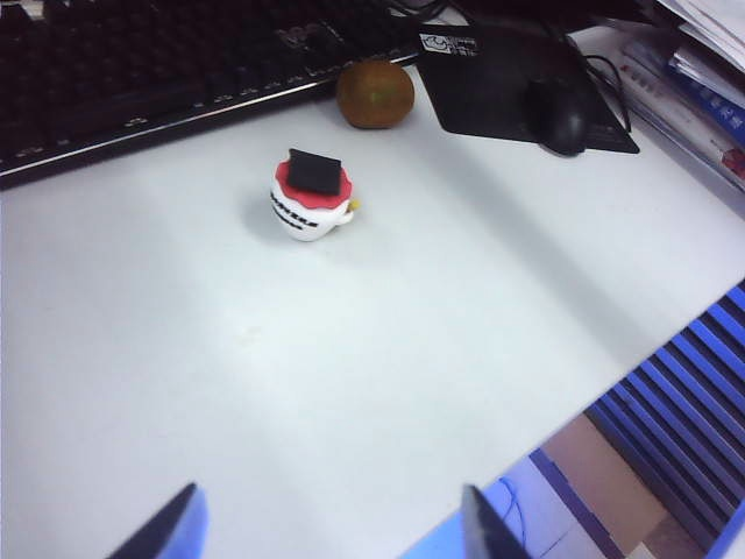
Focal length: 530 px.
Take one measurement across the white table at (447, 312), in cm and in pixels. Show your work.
Actual size ~ 51.3 cm
Opposite edges: (9, 318), (705, 309)
Apparent size = sqrt((705 - 9)**2 + (318 - 309)**2) = 696 px
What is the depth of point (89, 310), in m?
0.30
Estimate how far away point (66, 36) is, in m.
0.38
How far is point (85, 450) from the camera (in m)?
0.26
